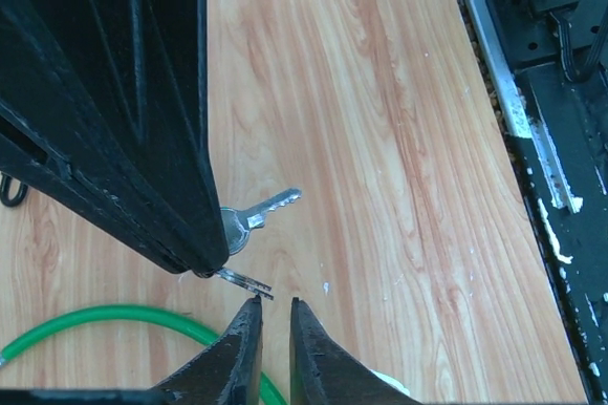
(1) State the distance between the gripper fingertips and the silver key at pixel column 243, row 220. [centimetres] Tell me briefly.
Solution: Something like 3.7 centimeters.
